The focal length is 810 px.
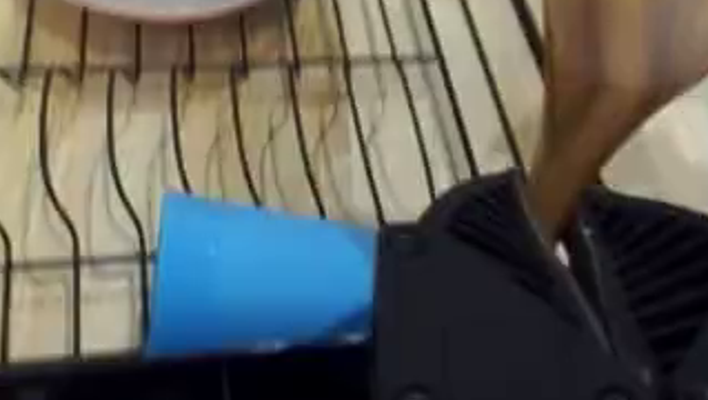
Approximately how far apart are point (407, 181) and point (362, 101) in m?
0.054

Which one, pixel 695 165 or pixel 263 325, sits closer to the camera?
pixel 263 325

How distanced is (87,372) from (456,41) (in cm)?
31.9

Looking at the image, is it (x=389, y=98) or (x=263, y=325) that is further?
(x=389, y=98)

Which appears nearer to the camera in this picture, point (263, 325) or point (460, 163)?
point (263, 325)

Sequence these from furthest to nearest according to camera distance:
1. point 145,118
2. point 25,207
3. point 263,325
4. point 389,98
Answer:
point 389,98
point 145,118
point 25,207
point 263,325

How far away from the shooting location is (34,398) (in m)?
0.233

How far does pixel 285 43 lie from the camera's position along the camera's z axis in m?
0.450

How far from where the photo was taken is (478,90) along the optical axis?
0.457m

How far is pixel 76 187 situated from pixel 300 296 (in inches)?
6.10

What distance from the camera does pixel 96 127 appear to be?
1.318 feet

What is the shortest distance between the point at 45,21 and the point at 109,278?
160mm

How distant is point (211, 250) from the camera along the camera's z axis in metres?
0.274

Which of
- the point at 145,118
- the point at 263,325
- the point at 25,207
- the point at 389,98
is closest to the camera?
the point at 263,325

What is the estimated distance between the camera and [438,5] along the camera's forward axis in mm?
488

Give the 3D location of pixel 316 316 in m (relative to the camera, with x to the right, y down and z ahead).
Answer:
(-0.013, 0.040, 0.285)

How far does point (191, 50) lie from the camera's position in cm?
42.7

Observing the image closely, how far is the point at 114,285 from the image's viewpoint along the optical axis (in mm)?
360

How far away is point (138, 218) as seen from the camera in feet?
1.244

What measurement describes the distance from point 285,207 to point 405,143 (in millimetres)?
77

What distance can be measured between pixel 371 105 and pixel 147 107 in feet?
0.388

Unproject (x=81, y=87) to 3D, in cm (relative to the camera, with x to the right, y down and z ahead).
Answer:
(-14.0, -5.8, 41.2)

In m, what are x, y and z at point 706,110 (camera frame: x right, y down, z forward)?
(0.211, -0.054, 0.478)
